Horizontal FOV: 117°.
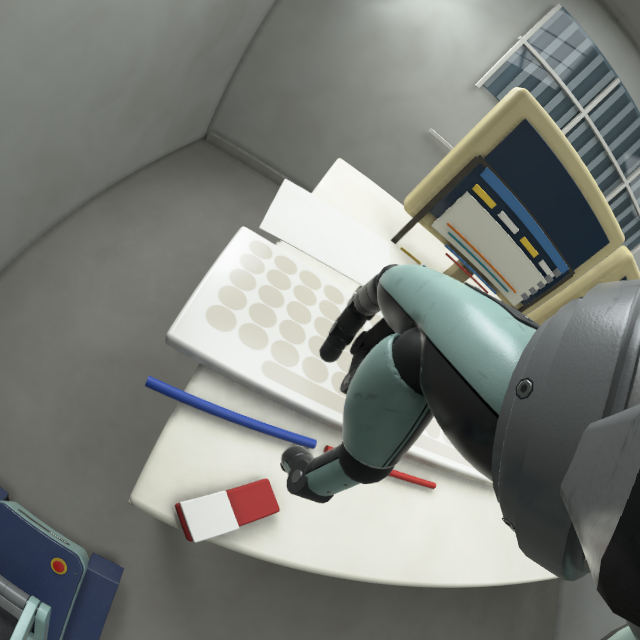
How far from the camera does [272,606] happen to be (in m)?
0.792

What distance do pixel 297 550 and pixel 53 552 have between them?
0.720 m

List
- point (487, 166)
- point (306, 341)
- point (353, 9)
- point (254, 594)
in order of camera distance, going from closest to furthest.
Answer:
point (306, 341) < point (487, 166) < point (254, 594) < point (353, 9)

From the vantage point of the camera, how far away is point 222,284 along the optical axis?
0.491 meters

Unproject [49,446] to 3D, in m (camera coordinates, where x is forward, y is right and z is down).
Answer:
(0.700, -0.891, 0.417)

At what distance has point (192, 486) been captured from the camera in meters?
0.333

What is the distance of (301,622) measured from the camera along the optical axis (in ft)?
2.599

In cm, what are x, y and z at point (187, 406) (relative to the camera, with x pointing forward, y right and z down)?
(38.7, -17.9, 11.7)

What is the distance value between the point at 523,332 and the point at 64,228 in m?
1.675

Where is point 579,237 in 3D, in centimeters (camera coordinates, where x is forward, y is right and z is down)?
(75.3, 84.8, -27.0)

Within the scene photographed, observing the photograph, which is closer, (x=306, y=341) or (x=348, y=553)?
(x=348, y=553)

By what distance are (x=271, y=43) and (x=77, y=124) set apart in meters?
1.394

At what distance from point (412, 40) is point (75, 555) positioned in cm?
272.5

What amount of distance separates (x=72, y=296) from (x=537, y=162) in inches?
66.52

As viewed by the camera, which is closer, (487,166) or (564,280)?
(487,166)

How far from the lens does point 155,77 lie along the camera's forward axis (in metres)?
1.040

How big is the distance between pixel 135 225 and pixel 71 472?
1.160 m

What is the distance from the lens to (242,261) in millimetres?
542

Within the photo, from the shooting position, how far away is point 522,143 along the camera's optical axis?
63.9 cm

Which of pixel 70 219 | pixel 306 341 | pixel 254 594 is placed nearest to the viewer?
pixel 306 341

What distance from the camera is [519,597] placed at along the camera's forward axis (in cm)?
131.1

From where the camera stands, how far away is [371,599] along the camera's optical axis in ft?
3.172

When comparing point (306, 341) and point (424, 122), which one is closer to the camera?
point (306, 341)
